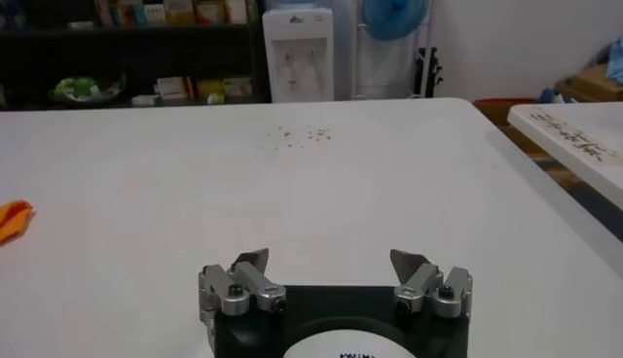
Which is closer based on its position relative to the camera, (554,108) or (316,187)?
(316,187)

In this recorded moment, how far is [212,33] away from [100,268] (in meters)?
1.669

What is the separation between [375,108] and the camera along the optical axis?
595mm

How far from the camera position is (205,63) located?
5.806 ft

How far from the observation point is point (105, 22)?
1.659m

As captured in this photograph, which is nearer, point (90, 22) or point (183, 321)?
point (183, 321)

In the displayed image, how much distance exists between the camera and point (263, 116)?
0.591 meters

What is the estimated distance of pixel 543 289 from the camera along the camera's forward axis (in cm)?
25.4

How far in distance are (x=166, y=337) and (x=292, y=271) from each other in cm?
10.7

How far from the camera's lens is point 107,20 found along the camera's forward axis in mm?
1653

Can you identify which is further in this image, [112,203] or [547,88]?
[547,88]

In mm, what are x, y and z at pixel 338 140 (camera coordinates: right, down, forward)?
(36, -61, 494)

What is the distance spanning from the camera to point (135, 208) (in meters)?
0.369

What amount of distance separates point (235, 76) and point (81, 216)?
61.95 inches

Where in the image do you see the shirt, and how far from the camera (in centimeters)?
(15,219), 35.1 centimeters

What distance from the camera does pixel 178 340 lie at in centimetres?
23.1

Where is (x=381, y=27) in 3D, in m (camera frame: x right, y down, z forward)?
(0.274, -0.634, 1.319)

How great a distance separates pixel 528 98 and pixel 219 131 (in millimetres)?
1937
